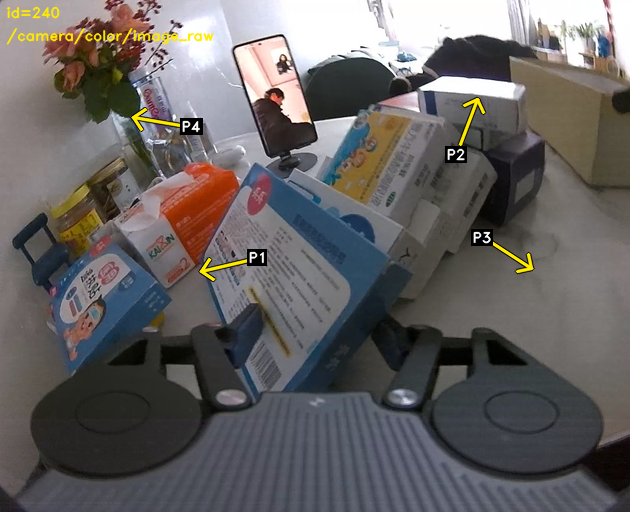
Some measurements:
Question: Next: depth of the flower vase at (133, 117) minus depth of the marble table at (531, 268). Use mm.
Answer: It's 133mm farther away.

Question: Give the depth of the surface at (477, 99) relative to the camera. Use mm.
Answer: 171mm.

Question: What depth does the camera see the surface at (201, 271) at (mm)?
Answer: Its depth is about 268mm.

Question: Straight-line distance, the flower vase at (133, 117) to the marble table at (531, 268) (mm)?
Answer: They're about 469mm apart.

